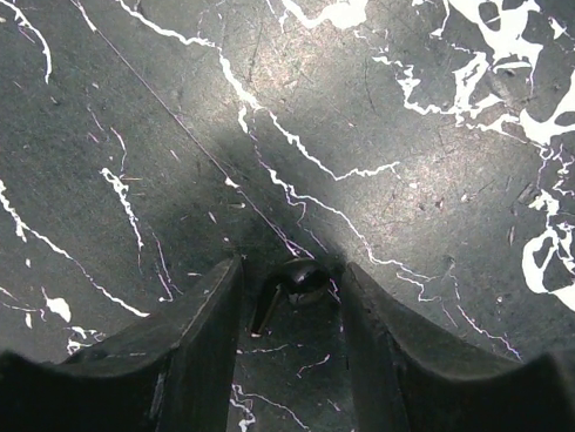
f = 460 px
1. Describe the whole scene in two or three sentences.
A small, glossy black earbud with a stem lies on a black surface with white marble-like veins. Two dark gripper fingers reach in from the bottom of the picture, one on each side of it. Light reflects softly off parts of the surface.
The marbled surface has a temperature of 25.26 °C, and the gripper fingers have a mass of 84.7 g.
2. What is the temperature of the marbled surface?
The marbled surface's temperature is 25.26 °C.
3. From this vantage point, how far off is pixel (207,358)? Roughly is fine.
92 millimeters
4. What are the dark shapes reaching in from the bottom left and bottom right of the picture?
They are the fingers of a gripper.
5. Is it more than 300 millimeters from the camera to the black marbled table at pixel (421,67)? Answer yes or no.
no
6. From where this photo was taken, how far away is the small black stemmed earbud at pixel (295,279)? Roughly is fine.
151 millimeters
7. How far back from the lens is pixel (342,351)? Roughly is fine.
157 millimeters
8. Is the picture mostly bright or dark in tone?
Dark
